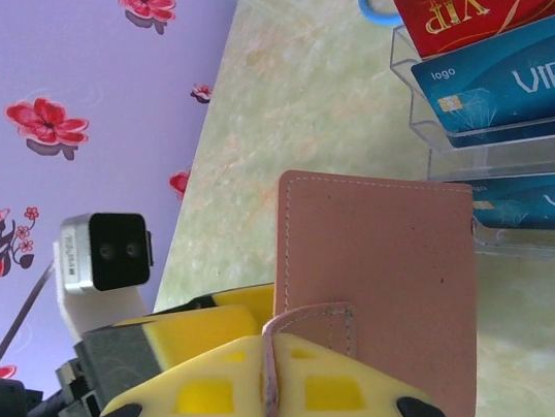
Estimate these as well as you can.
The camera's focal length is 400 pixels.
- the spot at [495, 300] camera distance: 234 millimetres
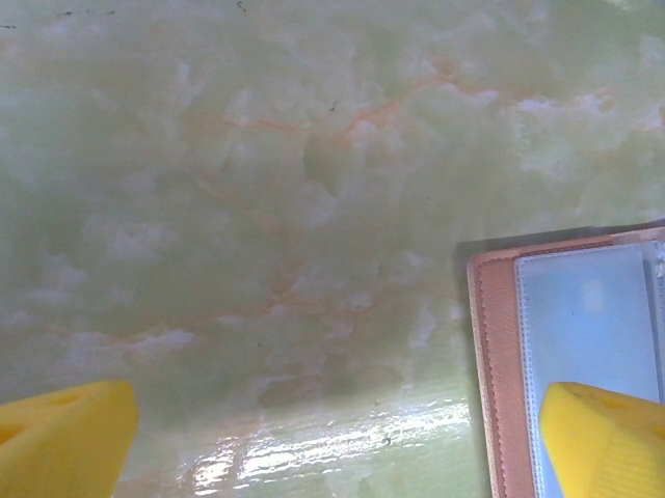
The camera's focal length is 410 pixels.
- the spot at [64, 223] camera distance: 118 millimetres
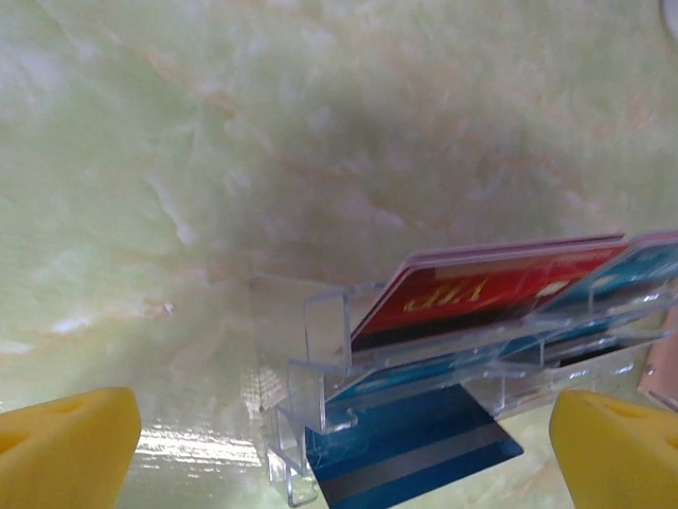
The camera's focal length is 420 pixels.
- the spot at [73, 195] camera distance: 163 millimetres
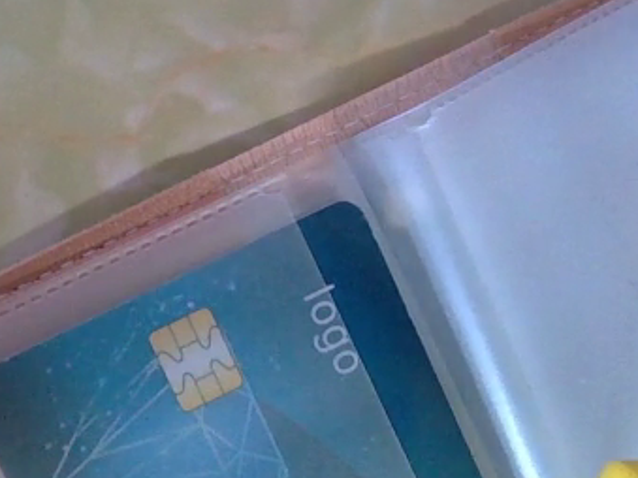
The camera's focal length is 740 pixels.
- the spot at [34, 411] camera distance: 88 millimetres
